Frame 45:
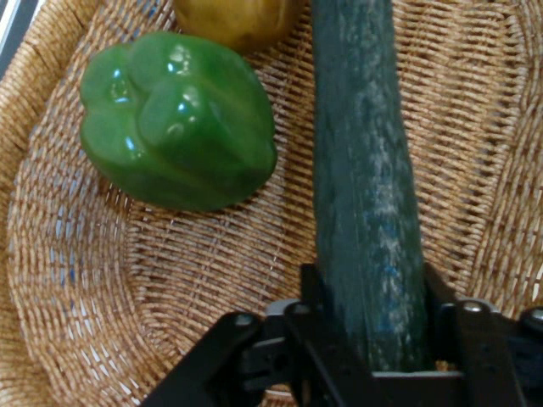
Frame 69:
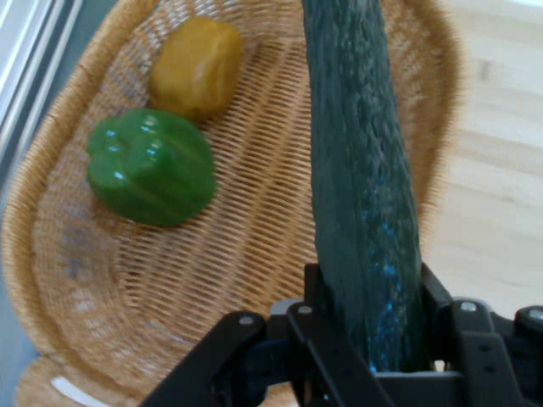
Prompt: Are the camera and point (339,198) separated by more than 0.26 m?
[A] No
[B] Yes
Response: [A]

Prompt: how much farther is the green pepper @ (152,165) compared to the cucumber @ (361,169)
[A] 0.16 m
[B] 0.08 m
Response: [A]

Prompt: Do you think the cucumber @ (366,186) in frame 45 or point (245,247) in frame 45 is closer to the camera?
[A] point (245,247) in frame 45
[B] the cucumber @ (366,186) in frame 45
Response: [B]

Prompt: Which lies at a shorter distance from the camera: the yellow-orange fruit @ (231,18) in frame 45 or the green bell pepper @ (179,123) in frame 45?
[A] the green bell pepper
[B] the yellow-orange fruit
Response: [A]

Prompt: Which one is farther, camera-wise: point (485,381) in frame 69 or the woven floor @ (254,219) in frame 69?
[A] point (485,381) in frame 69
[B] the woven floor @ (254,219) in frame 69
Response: [B]

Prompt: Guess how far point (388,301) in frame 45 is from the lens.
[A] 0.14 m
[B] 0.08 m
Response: [A]

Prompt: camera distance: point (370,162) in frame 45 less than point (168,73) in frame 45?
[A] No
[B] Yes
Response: [B]

